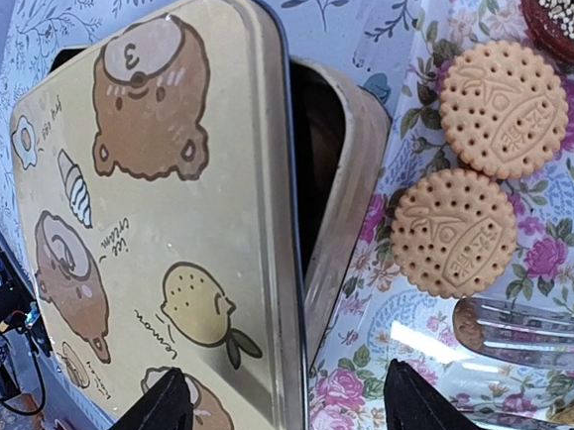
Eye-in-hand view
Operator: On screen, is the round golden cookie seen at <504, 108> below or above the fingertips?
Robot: above
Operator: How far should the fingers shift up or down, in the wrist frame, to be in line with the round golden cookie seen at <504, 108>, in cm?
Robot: 7.9 centimetres up
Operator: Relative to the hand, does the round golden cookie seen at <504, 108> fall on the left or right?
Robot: right
